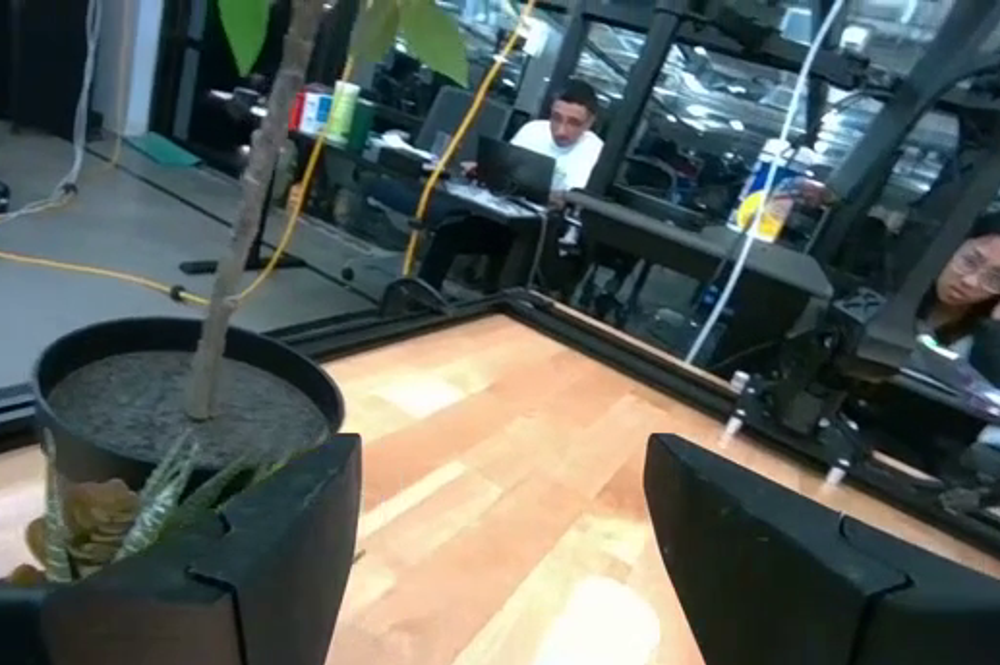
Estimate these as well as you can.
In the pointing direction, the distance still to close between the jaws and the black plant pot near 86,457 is 8.2 cm.
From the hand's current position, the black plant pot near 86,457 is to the left.
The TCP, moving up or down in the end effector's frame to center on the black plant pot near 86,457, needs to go 4.6 cm down.
